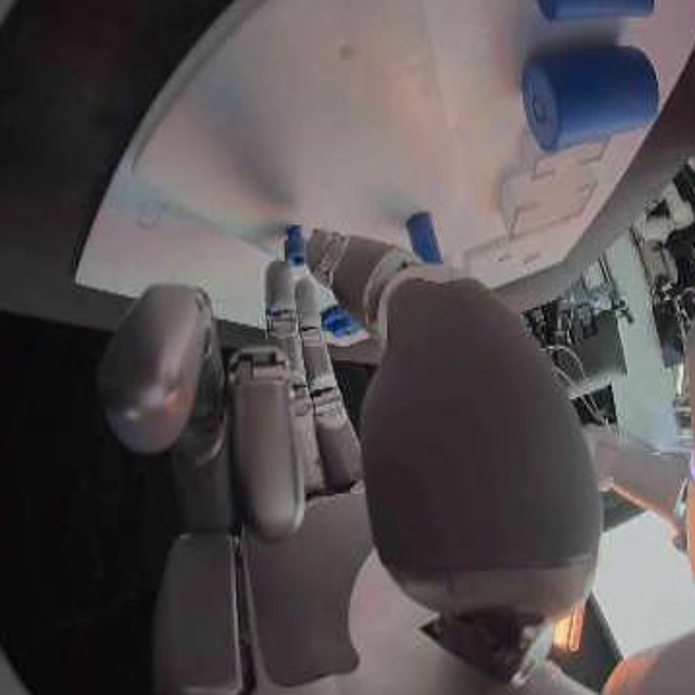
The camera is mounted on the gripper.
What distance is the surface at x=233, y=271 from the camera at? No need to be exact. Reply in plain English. Roughly 17 cm from the viewpoint.
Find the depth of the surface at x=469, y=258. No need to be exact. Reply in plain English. Roughly 23 cm from the viewpoint.
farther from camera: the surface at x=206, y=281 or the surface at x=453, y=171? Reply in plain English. Probably the surface at x=206, y=281.
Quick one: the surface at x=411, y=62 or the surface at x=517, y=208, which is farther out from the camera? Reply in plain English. The surface at x=517, y=208 is the more distant one.
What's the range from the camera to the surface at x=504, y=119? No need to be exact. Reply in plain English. Maybe 9 cm.
